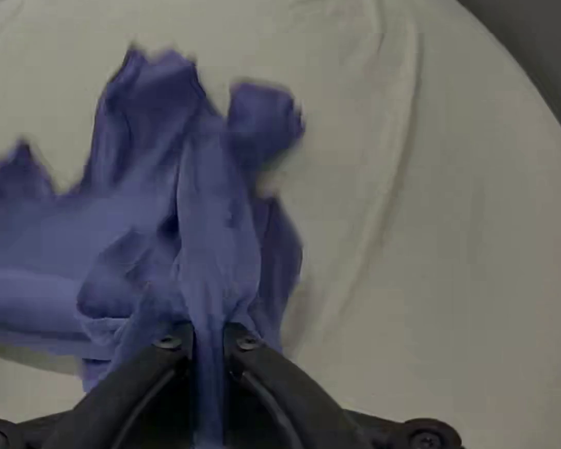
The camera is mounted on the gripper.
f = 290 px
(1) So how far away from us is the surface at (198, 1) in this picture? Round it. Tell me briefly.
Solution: 39 centimeters.
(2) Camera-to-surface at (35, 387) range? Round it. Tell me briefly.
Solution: Close to 15 centimeters.
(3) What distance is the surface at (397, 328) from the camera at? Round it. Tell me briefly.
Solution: That's 21 centimeters.
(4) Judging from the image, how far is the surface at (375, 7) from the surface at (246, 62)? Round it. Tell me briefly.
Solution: I get 33 centimeters.
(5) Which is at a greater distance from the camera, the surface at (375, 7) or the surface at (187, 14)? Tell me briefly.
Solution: It would be the surface at (375, 7).
